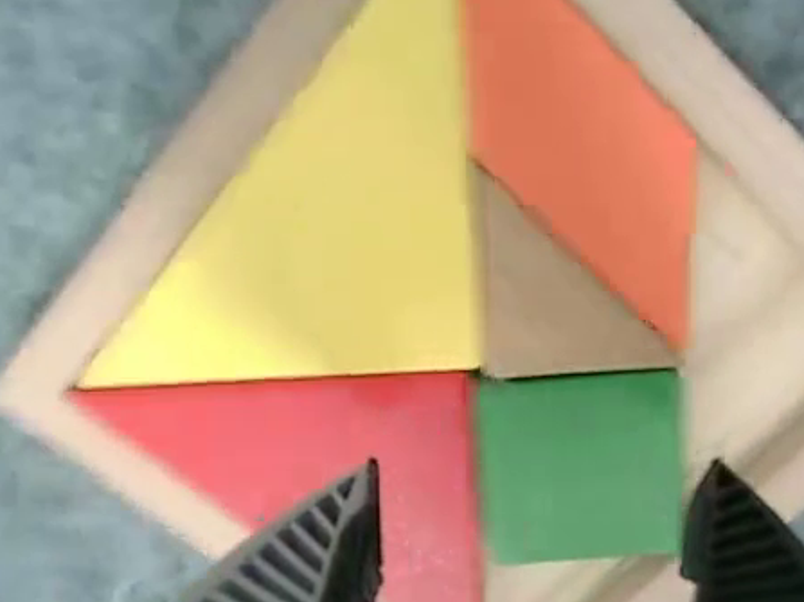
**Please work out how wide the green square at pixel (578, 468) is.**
Around 1.4 inches

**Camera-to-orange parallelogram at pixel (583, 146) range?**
Around 5.1 inches

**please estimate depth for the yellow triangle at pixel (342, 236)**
Around 5.3 inches

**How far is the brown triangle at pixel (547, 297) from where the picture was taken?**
Around 5.4 inches

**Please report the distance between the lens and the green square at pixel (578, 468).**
Around 5.8 inches

